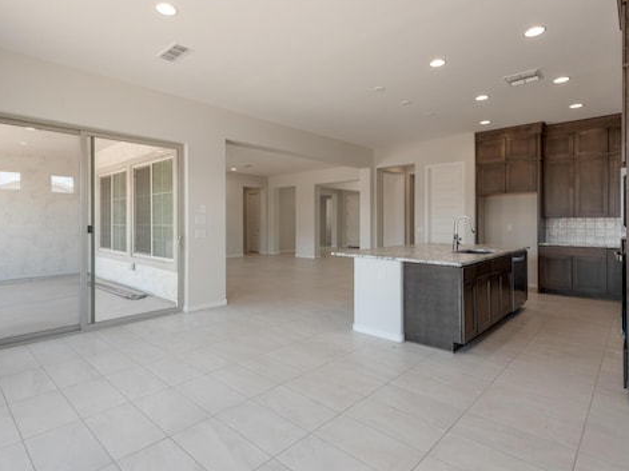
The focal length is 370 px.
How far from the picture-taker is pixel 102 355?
11.2ft

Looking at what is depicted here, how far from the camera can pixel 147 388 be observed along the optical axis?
107 inches

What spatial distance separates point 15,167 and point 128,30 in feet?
6.54

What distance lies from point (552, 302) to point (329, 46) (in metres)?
4.92

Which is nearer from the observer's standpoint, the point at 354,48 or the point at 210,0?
the point at 210,0

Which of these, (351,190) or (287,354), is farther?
(351,190)

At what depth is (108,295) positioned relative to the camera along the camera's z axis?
5231 mm

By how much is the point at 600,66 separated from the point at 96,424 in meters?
5.51

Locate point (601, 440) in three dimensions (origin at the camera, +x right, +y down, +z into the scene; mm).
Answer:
(1612, 1155, 2081)

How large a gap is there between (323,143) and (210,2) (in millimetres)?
4448

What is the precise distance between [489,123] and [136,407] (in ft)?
20.9

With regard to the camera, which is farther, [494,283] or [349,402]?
[494,283]

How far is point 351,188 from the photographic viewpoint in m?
14.3

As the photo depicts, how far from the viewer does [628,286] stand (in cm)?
244

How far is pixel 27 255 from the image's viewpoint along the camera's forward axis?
4293 millimetres

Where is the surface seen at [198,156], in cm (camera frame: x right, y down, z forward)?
(-157, -107, 496)

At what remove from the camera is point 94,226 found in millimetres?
4292

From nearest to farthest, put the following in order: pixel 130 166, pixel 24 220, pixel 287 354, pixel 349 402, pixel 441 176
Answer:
pixel 349 402 → pixel 287 354 → pixel 24 220 → pixel 130 166 → pixel 441 176

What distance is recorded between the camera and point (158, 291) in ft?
17.6

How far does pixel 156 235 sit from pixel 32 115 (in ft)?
7.06

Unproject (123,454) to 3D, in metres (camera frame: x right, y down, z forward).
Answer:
(-1.01, 1.16, 1.95)

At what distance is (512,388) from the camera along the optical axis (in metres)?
2.73

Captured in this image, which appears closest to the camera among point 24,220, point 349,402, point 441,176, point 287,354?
point 349,402
